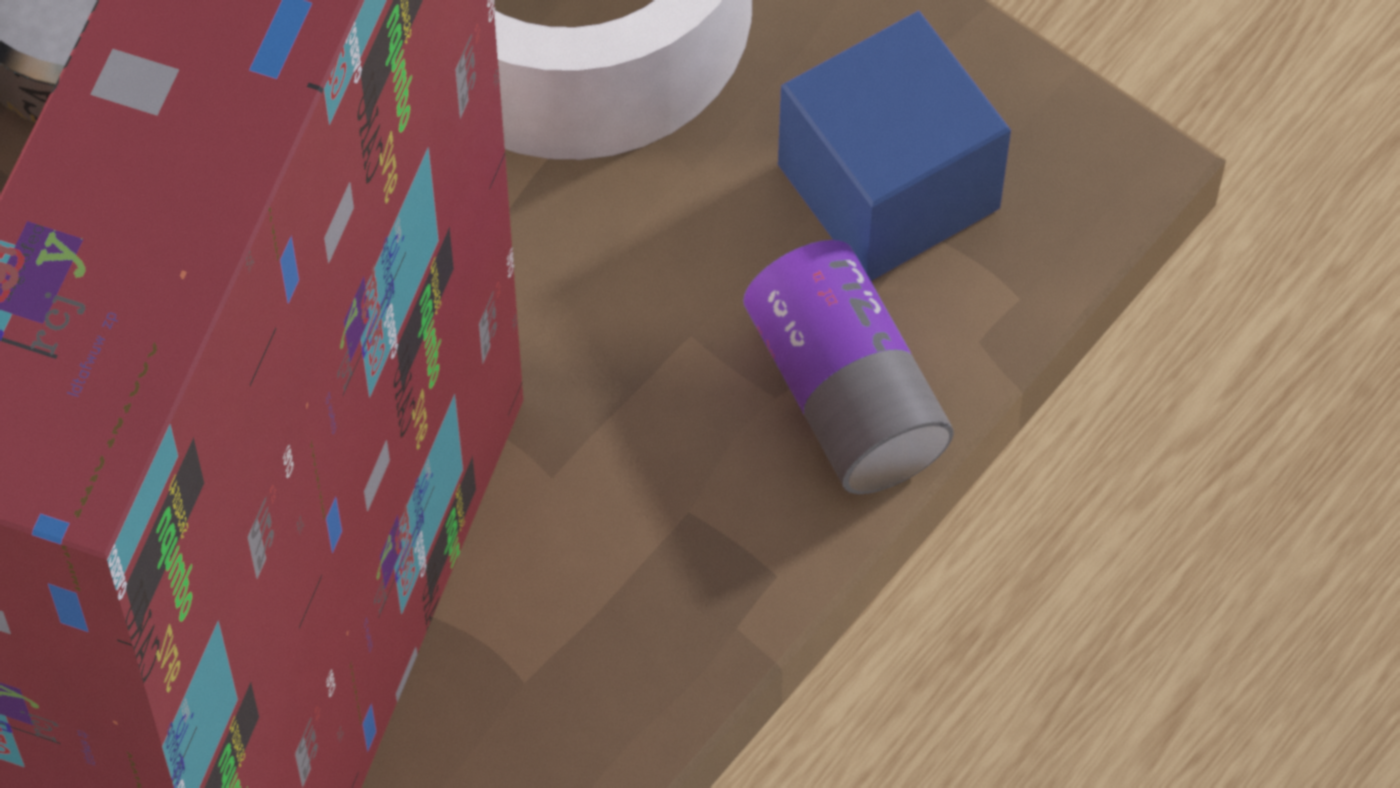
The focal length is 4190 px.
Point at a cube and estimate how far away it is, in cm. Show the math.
Location: (893, 145)
Endpoints: (841, 52), (945, 238)
Size in the image = sqrt((945 - 841)^2 + (238 - 52)^2) = 213 px
Physical size: about 6.1 cm
Depth = focal length * physical size / size in the image = 4190 * 6.1 / 213 = 120.0 cm
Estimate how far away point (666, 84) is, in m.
1.150
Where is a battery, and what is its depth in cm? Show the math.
Location: (848, 367)
Endpoints: (786, 255), (909, 477)
Size in the image = sqrt((909 - 786)^2 + (477 - 255)^2) = 254 px
Physical size: about 6.8 cm
Depth = focal length * physical size / size in the image = 4190 * 6.8 / 254 = 112.2 cm
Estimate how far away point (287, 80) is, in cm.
83.5
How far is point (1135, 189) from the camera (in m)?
1.167
